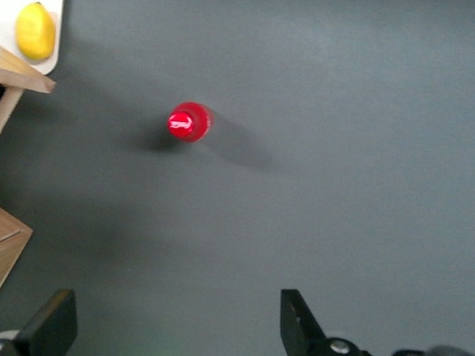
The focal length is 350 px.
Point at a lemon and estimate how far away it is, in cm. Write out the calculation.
Location: (35, 32)
Opposite edges: (35, 2), (35, 60)
Size in the image = 60 − 2 = 58 px
Actual size ≈ 8.4 cm
Depth = focal length × actual size ÷ size in the image = 350 × 8.4 ÷ 58 = 50.7 cm
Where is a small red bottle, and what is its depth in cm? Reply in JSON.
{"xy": [190, 122], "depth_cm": 36.9}
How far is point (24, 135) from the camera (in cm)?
58.9
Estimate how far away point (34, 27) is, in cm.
50.8
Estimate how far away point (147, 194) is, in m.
0.590
